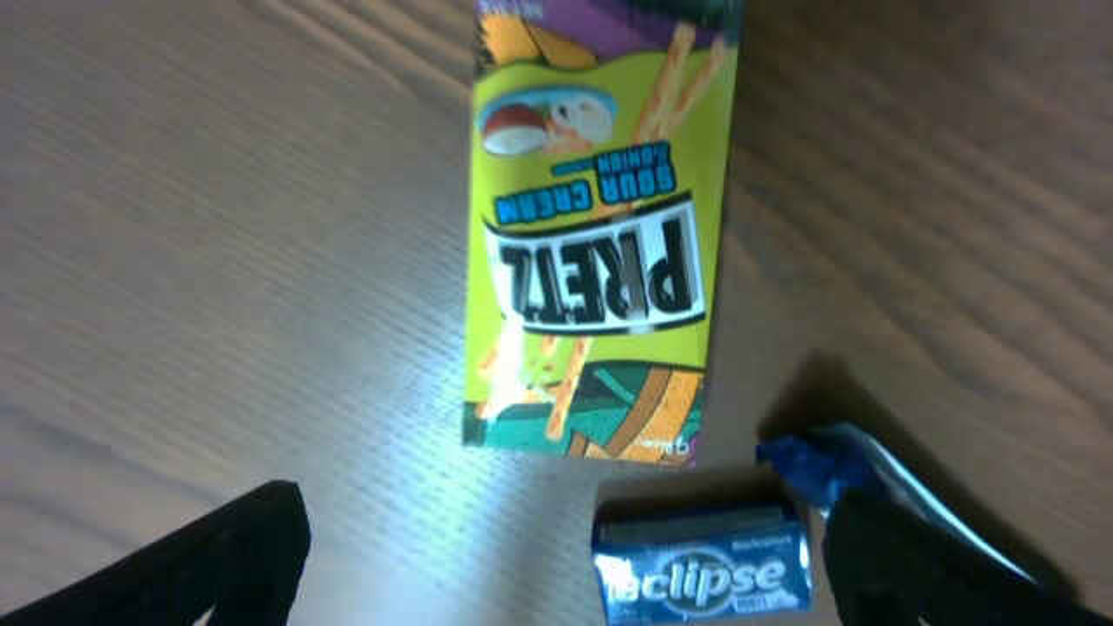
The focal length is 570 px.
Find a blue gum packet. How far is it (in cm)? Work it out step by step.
Position in the image: (717, 564)
Edges: (598, 572), (809, 556)
Size in the image = sqrt((809 - 598)^2 + (572 - 556)^2) = 212 px
Actual size ≈ 7.5 cm
Distance from the camera = focal length * actual size / size in the image = 570 * 7.5 / 212 = 20.2 cm
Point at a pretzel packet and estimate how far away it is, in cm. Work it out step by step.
Position in the image: (604, 72)
Edges: (469, 217), (719, 233)
Size in the image = sqrt((719 - 469)^2 + (233 - 217)^2) = 251 px
Actual size ≈ 7.4 cm
Distance from the camera = focal length * actual size / size in the image = 570 * 7.4 / 251 = 16.8 cm
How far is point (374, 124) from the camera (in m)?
0.195
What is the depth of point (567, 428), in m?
0.184
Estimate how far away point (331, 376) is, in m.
0.221
